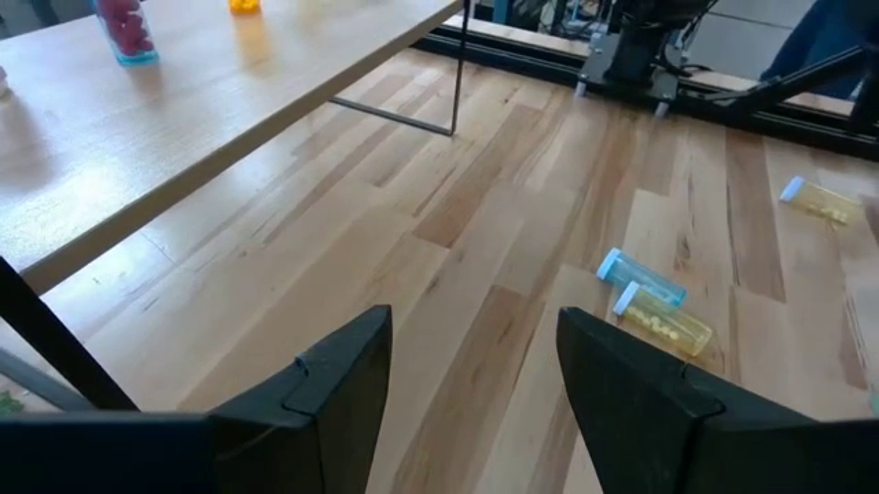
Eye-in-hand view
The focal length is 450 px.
[request] Hey, if someone wanted to slide the yellow bottle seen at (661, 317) so it lines up with the gripper, would they push it right or left in the photo?
A: left B: right
[reply] A
[request] If the goal is to move the gripper away from the white cap seen at (614, 253), is the correct sideways direction left or right?
A: right B: left
[reply] B
[request] How do I get the yellow bottle seen at (661, 317) to the location of the white lid seen at (621, 306)? Answer in camera directions: left/right, up/down, forward/back.
A: left 3 centimetres, then up 1 centimetre, then back 0 centimetres B: right 3 centimetres, then up 1 centimetre, then back 0 centimetres
[reply] A
